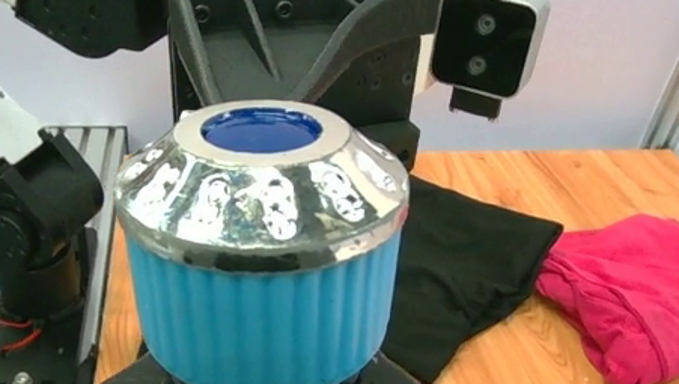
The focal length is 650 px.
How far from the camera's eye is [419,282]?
57.6cm

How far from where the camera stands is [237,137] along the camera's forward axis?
78 millimetres

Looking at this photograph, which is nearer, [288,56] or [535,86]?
[288,56]

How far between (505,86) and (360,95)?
0.07m

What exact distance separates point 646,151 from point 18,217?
0.78 m

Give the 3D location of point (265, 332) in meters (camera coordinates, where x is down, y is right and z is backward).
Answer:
(0.016, -0.008, -0.072)

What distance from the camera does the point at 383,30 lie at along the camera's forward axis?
235mm

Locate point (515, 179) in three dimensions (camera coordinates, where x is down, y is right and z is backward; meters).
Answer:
(-0.013, 0.207, -0.783)

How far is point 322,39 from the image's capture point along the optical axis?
23.2 cm

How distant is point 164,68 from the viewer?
0.76m

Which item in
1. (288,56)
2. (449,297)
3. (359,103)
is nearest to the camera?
(288,56)

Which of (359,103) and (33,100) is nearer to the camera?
(359,103)

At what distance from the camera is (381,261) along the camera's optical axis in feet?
0.25

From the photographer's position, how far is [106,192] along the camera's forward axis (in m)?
0.67

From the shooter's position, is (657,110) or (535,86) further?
(657,110)

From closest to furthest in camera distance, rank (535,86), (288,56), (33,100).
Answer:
(288,56)
(33,100)
(535,86)

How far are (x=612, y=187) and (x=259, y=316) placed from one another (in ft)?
2.61

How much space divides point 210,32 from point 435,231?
0.45 metres

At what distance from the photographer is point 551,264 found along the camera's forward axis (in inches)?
23.47

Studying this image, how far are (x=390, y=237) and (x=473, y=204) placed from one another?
0.60 meters

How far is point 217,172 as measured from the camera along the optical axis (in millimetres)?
71

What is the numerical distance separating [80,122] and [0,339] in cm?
35.5

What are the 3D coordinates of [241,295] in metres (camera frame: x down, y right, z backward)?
(0.011, -0.011, -0.069)
